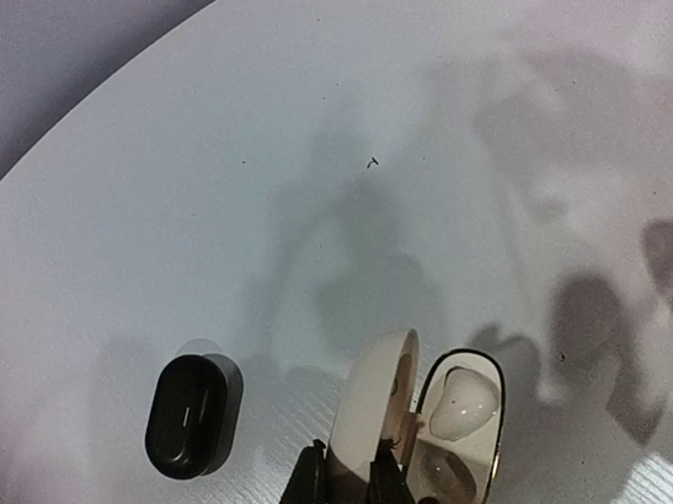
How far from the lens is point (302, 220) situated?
26.1cm

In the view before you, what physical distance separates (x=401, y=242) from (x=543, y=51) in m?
0.222

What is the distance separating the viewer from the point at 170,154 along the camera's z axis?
31.6 cm

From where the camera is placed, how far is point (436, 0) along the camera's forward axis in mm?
359

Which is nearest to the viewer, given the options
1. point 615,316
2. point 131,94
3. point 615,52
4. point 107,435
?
point 615,316

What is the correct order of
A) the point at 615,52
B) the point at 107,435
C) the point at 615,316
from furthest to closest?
the point at 615,52
the point at 107,435
the point at 615,316

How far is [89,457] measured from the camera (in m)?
0.210

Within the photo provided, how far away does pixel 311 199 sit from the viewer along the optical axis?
26.8 centimetres

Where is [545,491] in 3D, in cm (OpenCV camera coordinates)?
(10.1, 11.6, 16.4)

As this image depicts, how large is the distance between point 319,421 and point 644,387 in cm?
17.3

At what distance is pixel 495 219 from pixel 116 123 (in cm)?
34.5

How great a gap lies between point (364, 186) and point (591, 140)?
0.537 feet

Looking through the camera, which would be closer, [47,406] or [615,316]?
[615,316]

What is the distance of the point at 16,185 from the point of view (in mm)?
353

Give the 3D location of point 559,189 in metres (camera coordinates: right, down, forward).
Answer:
(0.139, -0.038, 0.237)

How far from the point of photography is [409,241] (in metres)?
0.241

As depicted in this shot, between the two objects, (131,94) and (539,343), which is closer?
(539,343)

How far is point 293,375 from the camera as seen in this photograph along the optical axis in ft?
0.709

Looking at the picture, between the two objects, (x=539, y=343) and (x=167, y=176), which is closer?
(x=539, y=343)

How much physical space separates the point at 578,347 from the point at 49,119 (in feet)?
1.827

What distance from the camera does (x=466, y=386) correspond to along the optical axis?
0.107 metres

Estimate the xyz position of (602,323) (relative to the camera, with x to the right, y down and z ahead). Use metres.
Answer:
(0.143, 0.040, 0.195)

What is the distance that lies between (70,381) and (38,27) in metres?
0.375
